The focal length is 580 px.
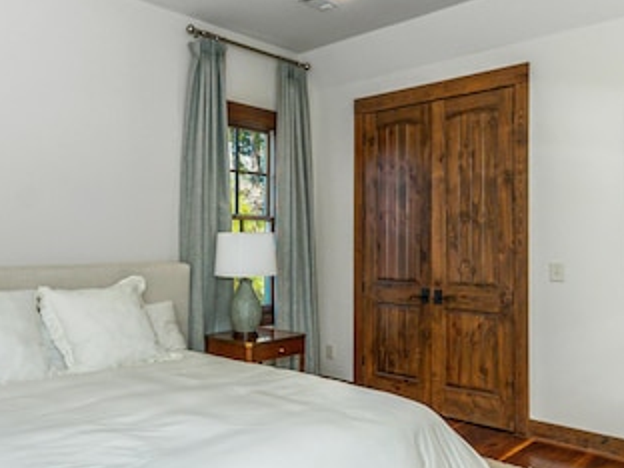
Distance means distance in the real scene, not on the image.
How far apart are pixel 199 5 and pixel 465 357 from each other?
3.07 meters

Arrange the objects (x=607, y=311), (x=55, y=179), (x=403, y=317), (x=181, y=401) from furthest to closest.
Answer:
(x=403, y=317) → (x=607, y=311) → (x=55, y=179) → (x=181, y=401)

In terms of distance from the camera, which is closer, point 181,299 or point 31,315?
point 31,315

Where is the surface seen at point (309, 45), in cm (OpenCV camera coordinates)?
(-6, -155, 484)

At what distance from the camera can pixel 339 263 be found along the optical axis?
16.5ft

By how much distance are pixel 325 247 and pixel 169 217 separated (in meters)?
1.64

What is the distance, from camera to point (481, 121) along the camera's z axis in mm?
4302

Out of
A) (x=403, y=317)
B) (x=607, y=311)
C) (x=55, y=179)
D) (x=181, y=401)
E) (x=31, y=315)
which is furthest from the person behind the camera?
(x=403, y=317)

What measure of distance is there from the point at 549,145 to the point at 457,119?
2.11ft

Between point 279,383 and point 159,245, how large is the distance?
67.6 inches

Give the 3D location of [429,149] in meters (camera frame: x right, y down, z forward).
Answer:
(0.83, -0.63, 4.51)

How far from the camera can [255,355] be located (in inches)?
145

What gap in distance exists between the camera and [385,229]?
187 inches

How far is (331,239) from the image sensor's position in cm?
509

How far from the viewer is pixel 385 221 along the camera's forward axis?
475 centimetres

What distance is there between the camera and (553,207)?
4040mm

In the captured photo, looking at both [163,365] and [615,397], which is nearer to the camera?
[163,365]

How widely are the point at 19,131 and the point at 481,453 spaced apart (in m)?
3.33

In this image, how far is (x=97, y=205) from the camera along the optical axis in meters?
3.47

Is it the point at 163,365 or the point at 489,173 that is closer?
the point at 163,365

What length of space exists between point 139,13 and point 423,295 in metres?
2.86

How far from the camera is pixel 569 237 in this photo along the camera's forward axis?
3982 mm

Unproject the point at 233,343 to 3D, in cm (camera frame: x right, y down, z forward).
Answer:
(-53, 71, 371)
